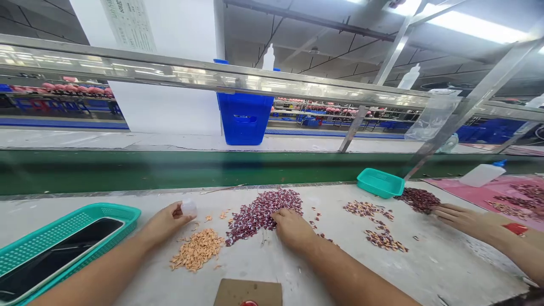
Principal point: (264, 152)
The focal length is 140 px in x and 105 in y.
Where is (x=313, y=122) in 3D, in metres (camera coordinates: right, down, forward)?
(2.092, -1.715, 5.733)

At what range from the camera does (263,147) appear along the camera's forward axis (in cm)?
97.4

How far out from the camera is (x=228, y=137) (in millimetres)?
935

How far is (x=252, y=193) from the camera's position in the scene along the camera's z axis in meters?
0.504

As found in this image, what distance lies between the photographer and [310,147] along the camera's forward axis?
3.518ft

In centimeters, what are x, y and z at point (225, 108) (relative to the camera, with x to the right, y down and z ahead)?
(-23.4, -35.5, 81.5)

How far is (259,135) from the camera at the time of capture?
97.5 centimetres

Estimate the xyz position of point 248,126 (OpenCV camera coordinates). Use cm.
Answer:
(-10.7, -23.3, 90.6)

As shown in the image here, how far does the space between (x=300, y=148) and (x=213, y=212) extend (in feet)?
2.648

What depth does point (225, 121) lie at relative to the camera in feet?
2.869

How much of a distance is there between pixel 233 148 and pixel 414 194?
38.92 inches

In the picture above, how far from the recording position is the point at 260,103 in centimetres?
81.2

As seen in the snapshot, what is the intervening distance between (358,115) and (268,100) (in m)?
0.629

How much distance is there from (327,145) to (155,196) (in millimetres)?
1193

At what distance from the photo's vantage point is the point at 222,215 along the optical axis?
40.5 cm

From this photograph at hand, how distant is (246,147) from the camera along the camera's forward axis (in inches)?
37.56
